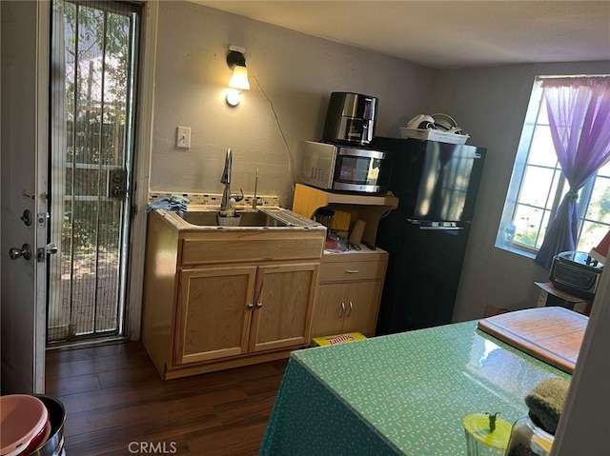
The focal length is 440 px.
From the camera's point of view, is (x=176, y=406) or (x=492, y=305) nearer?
(x=176, y=406)

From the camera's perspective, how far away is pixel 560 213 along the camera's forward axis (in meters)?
2.81

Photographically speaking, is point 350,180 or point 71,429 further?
point 350,180

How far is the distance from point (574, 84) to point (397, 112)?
3.88 ft

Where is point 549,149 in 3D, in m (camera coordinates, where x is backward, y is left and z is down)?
(-2.99, -1.65, -0.53)

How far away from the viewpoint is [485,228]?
328cm

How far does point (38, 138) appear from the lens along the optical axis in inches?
60.1

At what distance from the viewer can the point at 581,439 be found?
403 mm

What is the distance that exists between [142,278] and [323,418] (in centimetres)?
203

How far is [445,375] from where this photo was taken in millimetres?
1165

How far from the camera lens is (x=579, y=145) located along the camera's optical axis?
272cm

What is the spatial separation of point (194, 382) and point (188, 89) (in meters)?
1.70

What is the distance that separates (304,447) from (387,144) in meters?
2.40

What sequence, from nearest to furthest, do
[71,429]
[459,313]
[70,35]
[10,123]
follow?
1. [10,123]
2. [71,429]
3. [70,35]
4. [459,313]

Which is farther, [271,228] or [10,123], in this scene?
[271,228]

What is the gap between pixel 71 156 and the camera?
7.98 ft

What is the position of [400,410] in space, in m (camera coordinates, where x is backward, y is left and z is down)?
(-0.98, -0.21, 0.41)

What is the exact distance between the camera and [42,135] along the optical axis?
153 centimetres

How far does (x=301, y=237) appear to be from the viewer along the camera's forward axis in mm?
2584

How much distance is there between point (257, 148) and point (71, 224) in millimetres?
1212

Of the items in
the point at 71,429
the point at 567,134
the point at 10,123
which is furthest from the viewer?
the point at 567,134

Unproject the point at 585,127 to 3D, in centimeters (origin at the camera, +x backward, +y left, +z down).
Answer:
(-269, -171, -62)

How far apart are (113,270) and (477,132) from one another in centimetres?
273
